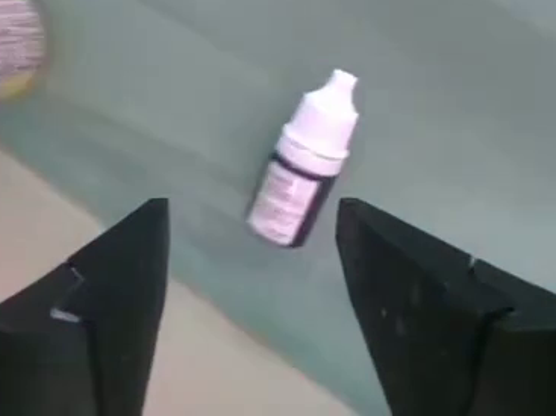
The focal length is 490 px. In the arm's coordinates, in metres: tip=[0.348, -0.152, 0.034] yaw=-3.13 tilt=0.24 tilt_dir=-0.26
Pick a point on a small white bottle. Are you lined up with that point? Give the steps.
Small white bottle: pixel (299, 164)
Where the gripper would land: (278, 187)
Offset right in the image ≈ 0.005 m
Offset up in the image ≈ 0.007 m
Image right, in the arm's axes = (cos(yaw), sin(yaw)) = (cos(-3.13), sin(-3.13)) = (-1.000, -0.012)
Image up, in the arm's axes = (-sin(yaw), cos(yaw)) = (0.012, -1.000)
Move = offset right × image right + offset up × image up = 0.005 × (-1.000, -0.012) + 0.007 × (0.012, -1.000) = (-0.005, -0.007) m
Goal = tip + move = (0.348, -0.152) + (-0.005, -0.007) = (0.343, -0.159) m
Length of the move = √((-0.005)² + (-0.007)²) = 0.009 m
Lined up (within 0.02 m)? 0.009 < 0.02, so yes
